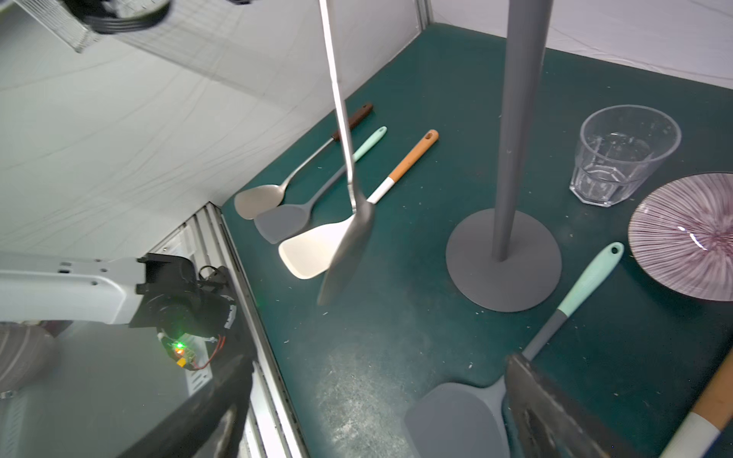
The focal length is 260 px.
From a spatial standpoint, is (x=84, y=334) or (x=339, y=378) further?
(x=84, y=334)

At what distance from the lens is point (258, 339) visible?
403 millimetres

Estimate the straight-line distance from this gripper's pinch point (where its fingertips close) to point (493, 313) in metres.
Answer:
0.276

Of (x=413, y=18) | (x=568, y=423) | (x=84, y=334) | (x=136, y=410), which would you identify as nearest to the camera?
(x=568, y=423)

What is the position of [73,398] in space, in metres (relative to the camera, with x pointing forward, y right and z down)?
(0.470, -0.552, 0.298)

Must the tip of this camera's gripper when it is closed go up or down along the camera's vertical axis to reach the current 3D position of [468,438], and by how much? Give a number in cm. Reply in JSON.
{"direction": "down", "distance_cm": 16.1}

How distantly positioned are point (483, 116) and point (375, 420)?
0.494 meters

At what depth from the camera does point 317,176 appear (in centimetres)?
55.9

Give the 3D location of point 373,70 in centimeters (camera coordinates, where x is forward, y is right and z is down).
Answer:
(69.5, -0.6, -38.6)

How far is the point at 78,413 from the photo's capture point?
449mm

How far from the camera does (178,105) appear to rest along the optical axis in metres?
0.503

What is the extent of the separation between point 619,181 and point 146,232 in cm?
86.0

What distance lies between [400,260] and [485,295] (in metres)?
0.127

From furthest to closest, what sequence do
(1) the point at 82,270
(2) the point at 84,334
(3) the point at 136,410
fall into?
(2) the point at 84,334 → (3) the point at 136,410 → (1) the point at 82,270

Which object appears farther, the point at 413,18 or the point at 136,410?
the point at 413,18

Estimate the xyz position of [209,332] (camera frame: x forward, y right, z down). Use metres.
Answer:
(0.397, -0.257, 0.158)

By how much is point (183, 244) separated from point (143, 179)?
0.146 metres

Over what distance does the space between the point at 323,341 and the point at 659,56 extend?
681mm

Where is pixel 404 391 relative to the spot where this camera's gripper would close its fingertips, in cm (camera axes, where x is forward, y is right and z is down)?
(21.7, 3.4, 13.9)

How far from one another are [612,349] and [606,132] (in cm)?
23.4

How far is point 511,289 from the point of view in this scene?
12.92 inches

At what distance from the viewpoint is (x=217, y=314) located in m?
0.398

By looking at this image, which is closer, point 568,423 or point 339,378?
point 568,423

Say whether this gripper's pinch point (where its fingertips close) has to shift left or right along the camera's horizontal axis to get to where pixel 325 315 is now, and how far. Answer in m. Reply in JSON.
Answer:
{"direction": "left", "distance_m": 0.077}

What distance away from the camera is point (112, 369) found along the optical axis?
474 mm

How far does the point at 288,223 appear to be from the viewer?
493mm

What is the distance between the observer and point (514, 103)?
15.4 centimetres
